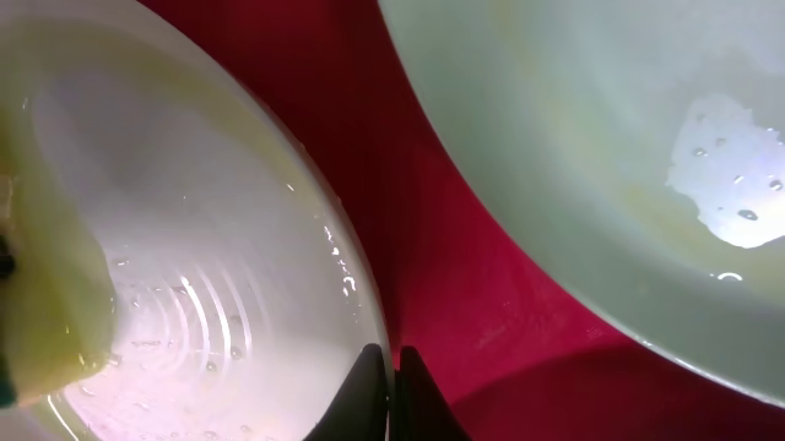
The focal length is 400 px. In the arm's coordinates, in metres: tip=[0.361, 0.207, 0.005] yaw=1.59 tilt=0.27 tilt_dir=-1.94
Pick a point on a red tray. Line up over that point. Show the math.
Red tray: pixel (492, 305)
Where the gripper would land: (397, 341)
Error right in the image ≈ 0.022 m
Error up in the image ≈ 0.015 m
Image right, in the arm's axes = (cos(yaw), sin(yaw)) = (cos(1.59), sin(1.59)) = (-0.019, 1.000)
Image up, in the arm's axes = (-sin(yaw), cos(yaw)) = (-1.000, -0.019)
Move = error right × image right + error up × image up = 0.022 × (-0.019, 1.000) + 0.015 × (-1.000, -0.019) = (-0.015, 0.022) m
Goal = tip + move = (0.361, 0.207) + (-0.015, 0.022) = (0.346, 0.229) m
Length of the move = √((-0.015)² + 0.022²) = 0.027 m
Already lined up (within 0.02 m)? 0.027 ≥ 0.02, so no
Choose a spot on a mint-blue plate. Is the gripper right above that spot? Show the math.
Mint-blue plate: pixel (588, 146)
Where the gripper would land: (397, 341)
Error right in the image ≈ 0.036 m
Error up in the image ≈ 0.053 m
Image right, in the arm's axes = (cos(yaw), sin(yaw)) = (cos(1.59), sin(1.59)) = (-0.019, 1.000)
Image up, in the arm's axes = (-sin(yaw), cos(yaw)) = (-1.000, -0.019)
Move = error right × image right + error up × image up = 0.036 × (-0.019, 1.000) + 0.053 × (-1.000, -0.019) = (-0.054, 0.035) m
Goal = tip + move = (0.361, 0.207) + (-0.054, 0.035) = (0.307, 0.242) m
Length of the move = √((-0.054)² + 0.035²) = 0.064 m
Lined up (within 0.02 m)? 0.064 ≥ 0.02, so no
